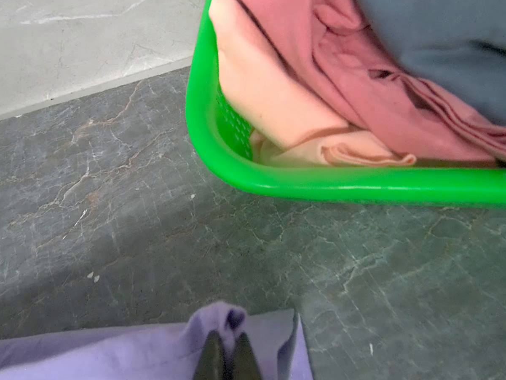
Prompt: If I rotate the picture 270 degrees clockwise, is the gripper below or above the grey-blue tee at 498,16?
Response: Below

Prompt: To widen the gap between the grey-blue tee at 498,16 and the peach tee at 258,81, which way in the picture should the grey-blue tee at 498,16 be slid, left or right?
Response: Right

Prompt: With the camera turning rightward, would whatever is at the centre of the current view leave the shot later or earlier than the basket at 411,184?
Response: Earlier

